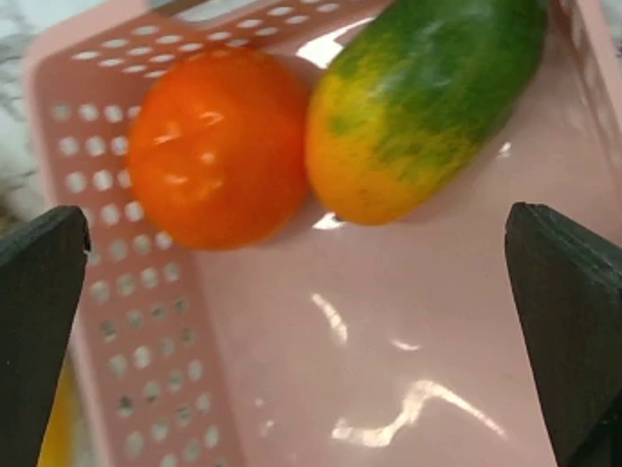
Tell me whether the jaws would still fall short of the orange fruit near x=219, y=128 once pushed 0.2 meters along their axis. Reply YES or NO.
NO

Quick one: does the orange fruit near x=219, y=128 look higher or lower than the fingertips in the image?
higher

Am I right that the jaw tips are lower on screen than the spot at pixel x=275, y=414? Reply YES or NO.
NO

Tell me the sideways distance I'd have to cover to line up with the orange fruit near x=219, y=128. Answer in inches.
1.3 inches to the left

